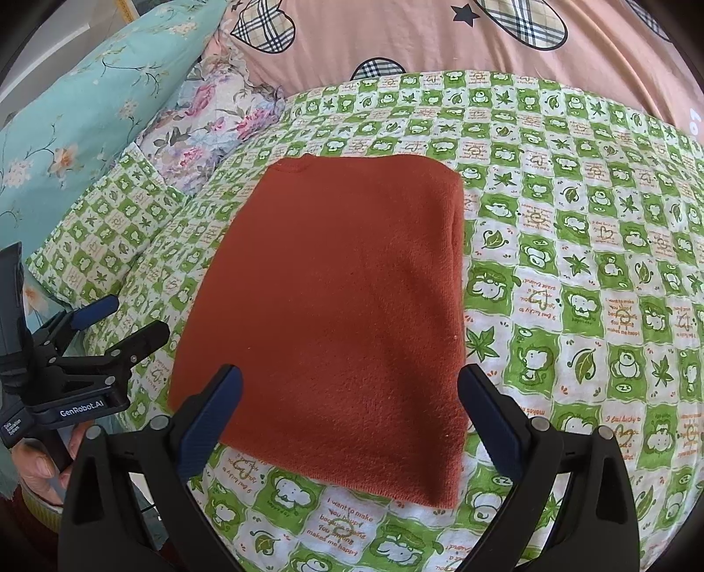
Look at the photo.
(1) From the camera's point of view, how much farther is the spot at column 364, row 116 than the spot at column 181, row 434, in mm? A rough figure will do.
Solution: 333
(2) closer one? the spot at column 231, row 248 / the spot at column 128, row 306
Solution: spot at column 231, row 248
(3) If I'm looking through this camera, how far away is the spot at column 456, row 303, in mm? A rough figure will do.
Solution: 151
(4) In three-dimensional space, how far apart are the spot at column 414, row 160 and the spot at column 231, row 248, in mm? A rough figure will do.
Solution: 194
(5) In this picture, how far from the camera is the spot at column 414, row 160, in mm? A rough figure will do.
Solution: 230
